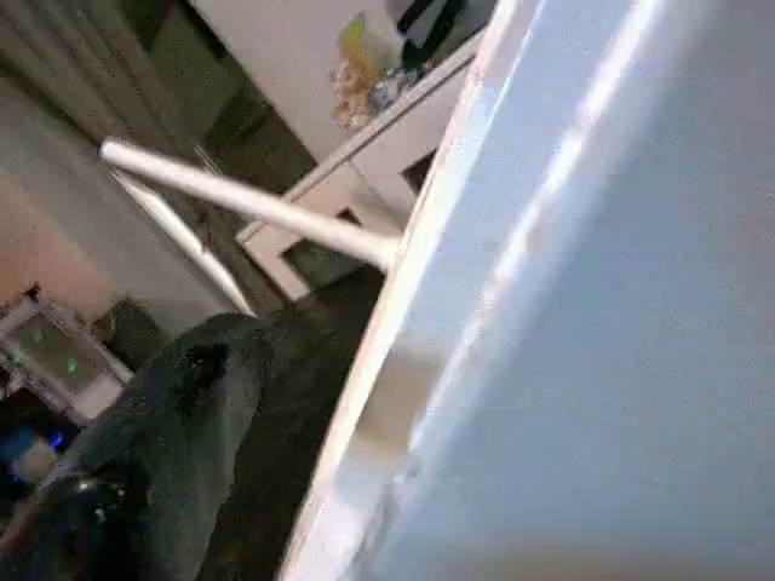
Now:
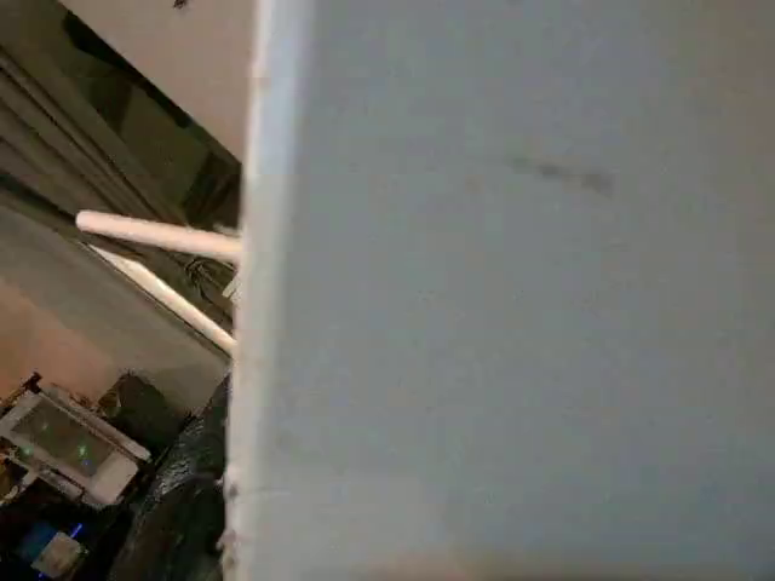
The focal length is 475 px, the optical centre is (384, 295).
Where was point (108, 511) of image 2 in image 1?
[88, 429]
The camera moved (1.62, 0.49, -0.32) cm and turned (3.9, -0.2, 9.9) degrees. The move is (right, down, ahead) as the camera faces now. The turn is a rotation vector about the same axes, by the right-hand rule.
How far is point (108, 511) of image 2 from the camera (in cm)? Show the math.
Match in image 1: (88, 429)
Lens distortion: small
Corrected for the turn = (88, 429) rotated by (-3.9, 0.2, -9.9) degrees = (114, 515)
Shift in x = 114 - 108 = 6 px, too small to triangulate
Depth by eye ≈ 101.6 cm
